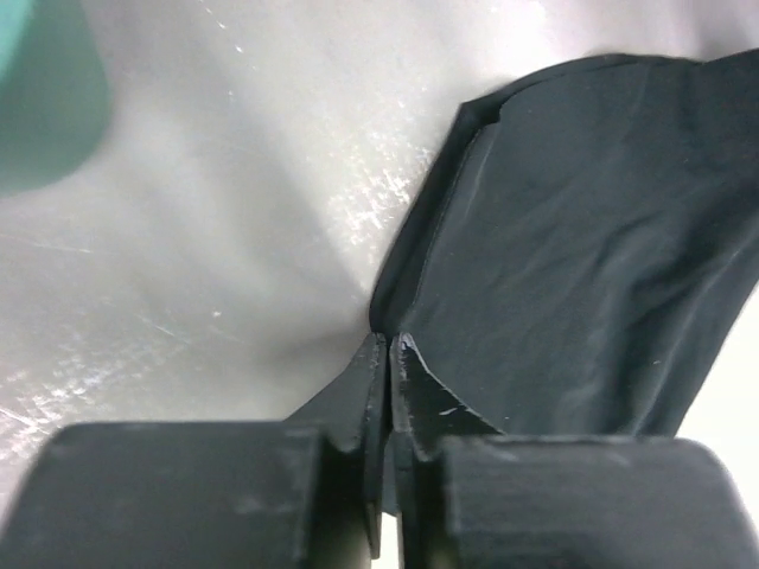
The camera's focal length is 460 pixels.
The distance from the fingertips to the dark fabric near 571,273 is 0.075 metres.
